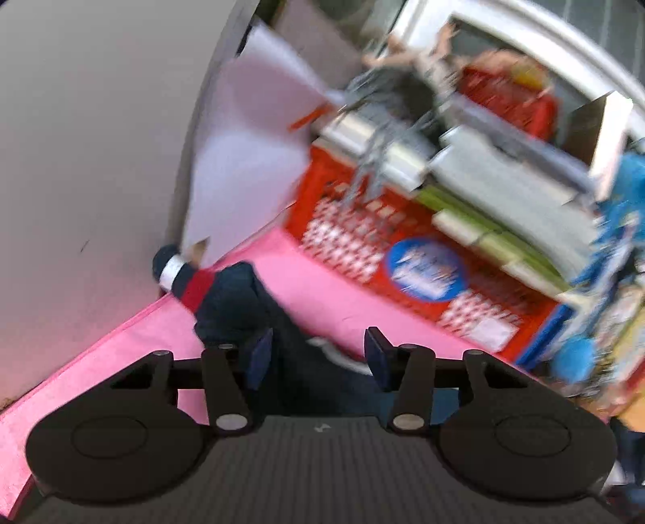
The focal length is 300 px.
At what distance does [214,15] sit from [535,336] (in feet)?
1.539

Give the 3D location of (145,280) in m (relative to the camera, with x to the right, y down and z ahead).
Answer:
(-0.130, 0.014, 0.196)

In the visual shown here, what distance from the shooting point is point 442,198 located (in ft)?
0.924

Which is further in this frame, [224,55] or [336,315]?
[336,315]

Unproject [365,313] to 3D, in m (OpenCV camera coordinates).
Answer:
(0.049, 0.058, 0.332)

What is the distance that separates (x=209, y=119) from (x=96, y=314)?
0.494ft

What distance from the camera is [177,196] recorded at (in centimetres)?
18.9

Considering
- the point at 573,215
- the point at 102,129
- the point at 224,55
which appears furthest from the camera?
the point at 573,215

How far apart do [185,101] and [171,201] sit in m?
0.070

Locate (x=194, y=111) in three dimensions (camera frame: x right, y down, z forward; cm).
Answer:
(-7.9, -9.3, 15.9)

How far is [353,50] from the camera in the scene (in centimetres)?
33.0

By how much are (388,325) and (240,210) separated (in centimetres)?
20.1

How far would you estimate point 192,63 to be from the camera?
0.132 meters

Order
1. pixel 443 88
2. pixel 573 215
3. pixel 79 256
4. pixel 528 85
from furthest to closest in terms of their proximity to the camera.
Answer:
pixel 443 88
pixel 528 85
pixel 573 215
pixel 79 256

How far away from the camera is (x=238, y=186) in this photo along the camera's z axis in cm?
25.6

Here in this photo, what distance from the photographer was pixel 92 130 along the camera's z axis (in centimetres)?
10.0

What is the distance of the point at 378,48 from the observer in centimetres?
39.6

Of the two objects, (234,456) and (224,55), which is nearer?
(234,456)

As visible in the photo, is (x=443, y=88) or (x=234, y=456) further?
(x=443, y=88)

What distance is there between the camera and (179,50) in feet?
0.386

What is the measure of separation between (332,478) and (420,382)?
40mm

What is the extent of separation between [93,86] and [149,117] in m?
0.043

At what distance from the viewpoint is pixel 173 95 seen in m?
0.135
